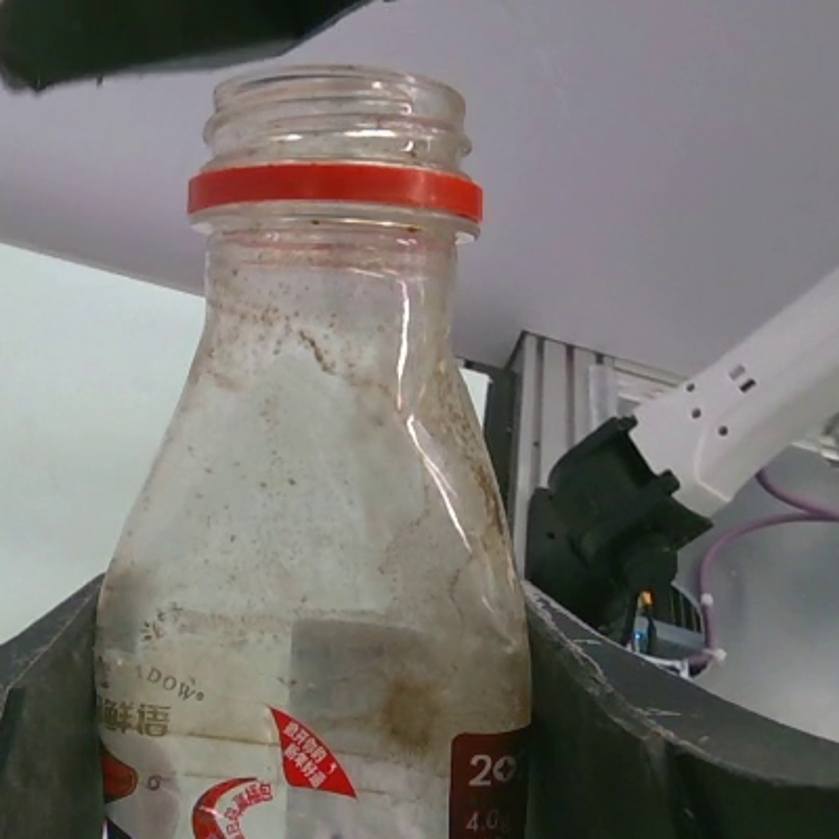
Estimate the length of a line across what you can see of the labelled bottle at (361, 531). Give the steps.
Actual size: about 5.4 cm
Opposite edges: (124, 531), (504, 531)
Size in the image = 504 - 124 = 380 px
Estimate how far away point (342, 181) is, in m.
0.104
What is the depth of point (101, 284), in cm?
74.7
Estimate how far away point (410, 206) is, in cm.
10.7
